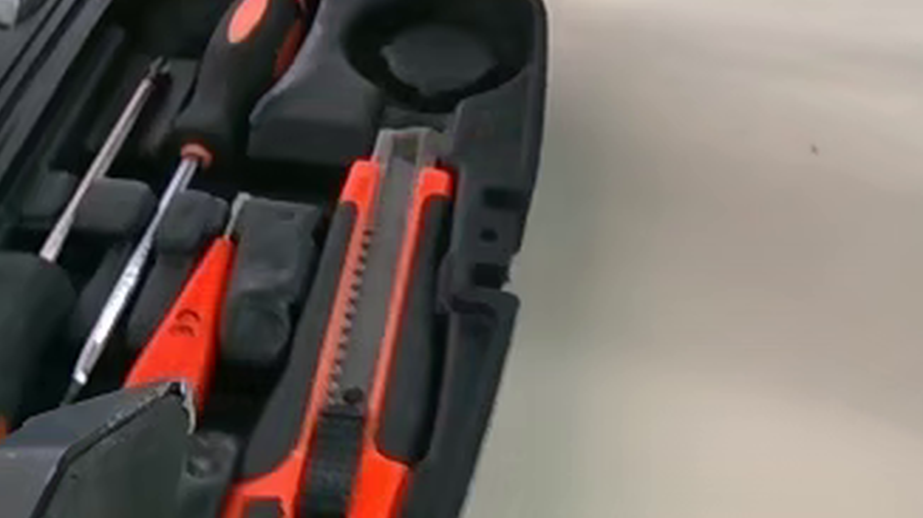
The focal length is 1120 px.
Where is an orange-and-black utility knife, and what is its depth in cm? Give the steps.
Location: (341, 437)
Edge pixels: (289, 365), (430, 415)
Apparent size = √((430 - 289)² + (415 - 365)²) = 150 px
Real size ≈ 3.6 cm
Depth = focal length × real size / apparent size = 1120 × 3.6 / 150 = 26.9 cm
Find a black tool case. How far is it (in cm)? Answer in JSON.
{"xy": [428, 46], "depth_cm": 34.9}
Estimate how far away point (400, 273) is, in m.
0.279
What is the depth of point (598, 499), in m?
0.267
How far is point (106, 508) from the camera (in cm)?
8.1
